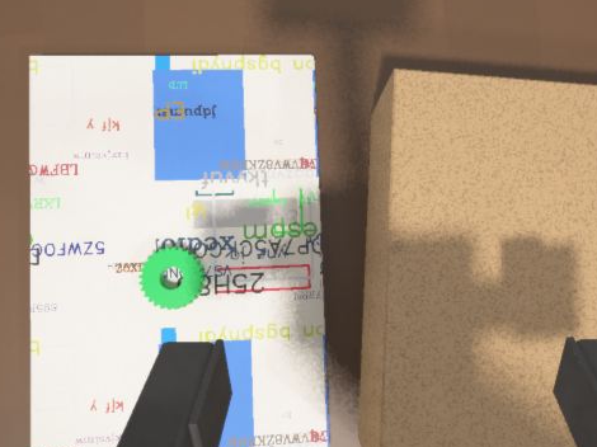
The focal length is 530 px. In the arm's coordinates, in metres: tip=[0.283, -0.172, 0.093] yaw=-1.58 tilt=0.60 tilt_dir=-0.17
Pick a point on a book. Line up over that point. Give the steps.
Book: pixel (196, 192)
Where the gripper would land, going straight down: (349, 321)
Error right in the image: about -0.069 m
Error up in the image: about 0.059 m
Image right, in the arm's axes = (cos(yaw), sin(yaw)) = (cos(-1.58), sin(-1.58)) = (-0.009, -1.000)
Image up, in the arm's axes = (-sin(yaw), cos(yaw)) = (1.000, -0.009)
Move = error right * image right + error up * image up = -0.069 * (-0.009, -1.000) + 0.059 * (1.000, -0.009) = (0.060, 0.068) m
New position = tip + move = (0.283, -0.172) + (0.060, 0.068) = (0.343, -0.104) m
Distance to move = sqrt(0.060^2 + 0.068^2) = 0.091 m
Lined up to begin with (within 0.02 m)? 0.091 >= 0.02, so no
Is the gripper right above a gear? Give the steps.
Gear: pixel (158, 272)
Where the gripper would land, going straight down: (349, 321)
Error right in the image: about -0.083 m
Error up in the image: about 0.024 m
Image right, in the arm's axes = (cos(yaw), sin(yaw)) = (cos(-1.58), sin(-1.58)) = (-0.009, -1.000)
Image up, in the arm's axes = (-sin(yaw), cos(yaw)) = (1.000, -0.009)
Move = error right * image right + error up * image up = -0.083 * (-0.009, -1.000) + 0.024 * (1.000, -0.009) = (0.025, 0.083) m
New position = tip + move = (0.283, -0.172) + (0.025, 0.083) = (0.308, -0.089) m
Distance to move = sqrt(0.025^2 + 0.083^2) = 0.087 m
Lined up (within 0.02 m)? 0.087 >= 0.02, so no
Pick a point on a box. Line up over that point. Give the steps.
Box: pixel (543, 260)
Where the gripper would land, going straight down: (349, 321)
Error right in the image: about 0.066 m
Error up in the image: about 0.027 m
Image right, in the arm's axes = (cos(yaw), sin(yaw)) = (cos(-1.58), sin(-1.58)) = (-0.009, -1.000)
Image up, in the arm's axes = (-sin(yaw), cos(yaw)) = (1.000, -0.009)
Move = error right * image right + error up * image up = 0.066 * (-0.009, -1.000) + 0.027 * (1.000, -0.009) = (0.026, -0.066) m
New position = tip + move = (0.283, -0.172) + (0.026, -0.066) = (0.309, -0.238) m
Distance to move = sqrt(0.026^2 + (-0.066)^2) = 0.071 m
Lined up to begin with (within 0.02 m)? 0.071 >= 0.02, so no
